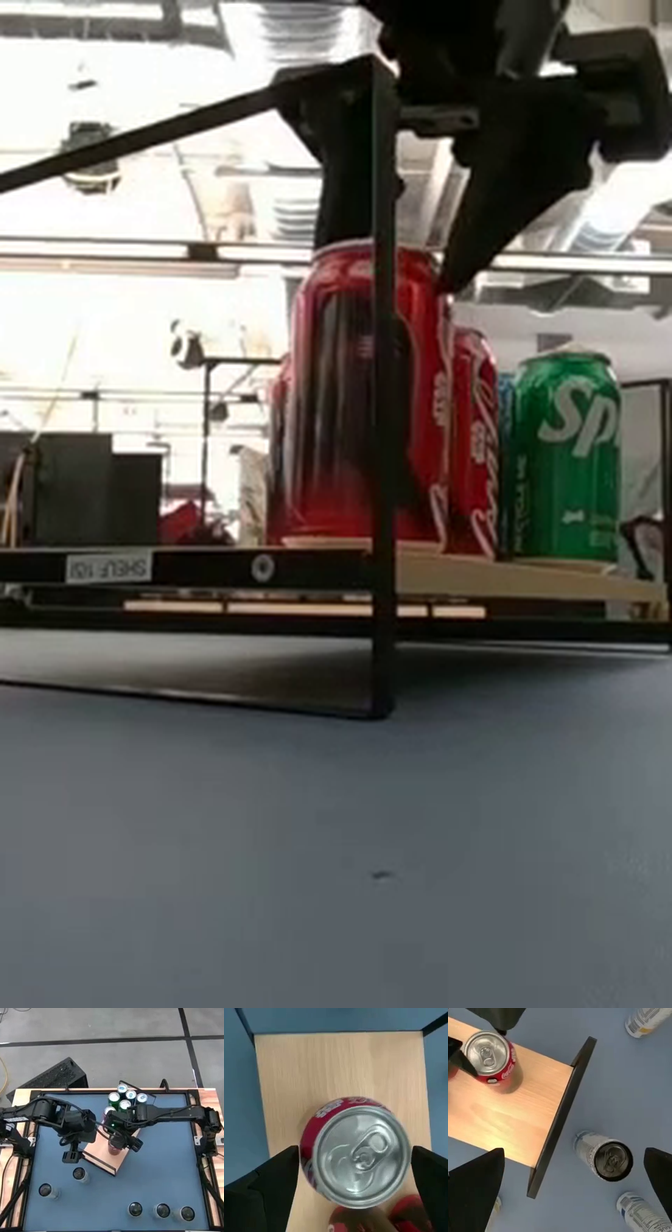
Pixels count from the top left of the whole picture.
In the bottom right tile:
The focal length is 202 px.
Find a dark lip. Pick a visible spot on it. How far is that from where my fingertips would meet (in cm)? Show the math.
Where the fingertips would meet: pixel (574, 1156), depth ≈ 11.0 cm
Dark lip: pixel (557, 1114), depth ≈ 23.9 cm
Ahead = object depth - fingertip depth = 23.9 - 11.0 = 12.9 cm
Right of the fingertips ≈ -0.8 cm
Down from the fingertips ≈ -2.7 cm
Total distance = √(ahead² + right² + down²) = √(12.9² + (-0.8)² + (-2.7)²) = 13.2 cm
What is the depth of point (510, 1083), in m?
0.305
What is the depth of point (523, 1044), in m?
0.408
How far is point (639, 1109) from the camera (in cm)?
42.6
